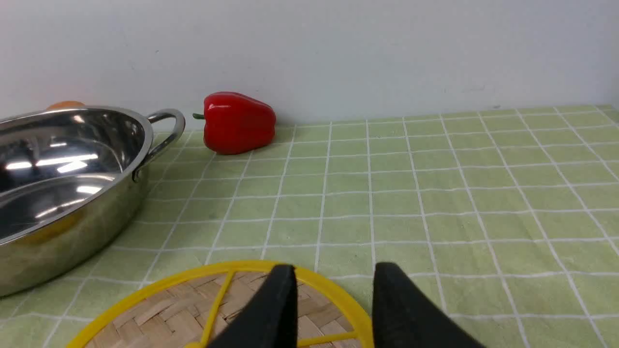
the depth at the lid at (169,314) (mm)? Somewhere near 282 mm.
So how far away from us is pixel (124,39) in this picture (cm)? Roughly 53.0 cm from the viewpoint.
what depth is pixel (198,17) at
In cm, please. Approximately 50.7 cm.
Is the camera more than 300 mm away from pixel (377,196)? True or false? true
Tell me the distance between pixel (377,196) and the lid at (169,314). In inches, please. Straight line: 7.9 in.
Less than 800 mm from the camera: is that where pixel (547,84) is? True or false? true
